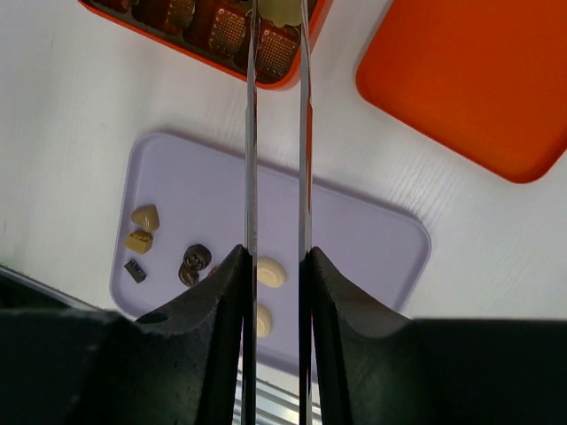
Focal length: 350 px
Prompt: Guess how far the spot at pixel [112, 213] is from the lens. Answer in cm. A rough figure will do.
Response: Approx. 38 cm.

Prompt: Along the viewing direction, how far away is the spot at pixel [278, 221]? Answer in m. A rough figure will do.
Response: Approx. 0.35 m.

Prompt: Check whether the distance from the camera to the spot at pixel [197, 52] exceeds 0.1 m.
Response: Yes.

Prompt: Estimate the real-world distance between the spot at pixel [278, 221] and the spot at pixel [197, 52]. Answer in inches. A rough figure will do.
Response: Approx. 7 in.

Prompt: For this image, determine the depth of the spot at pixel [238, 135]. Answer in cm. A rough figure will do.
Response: Approx. 33 cm.

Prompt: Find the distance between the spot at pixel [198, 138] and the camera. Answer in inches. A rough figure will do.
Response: Approx. 13 in.

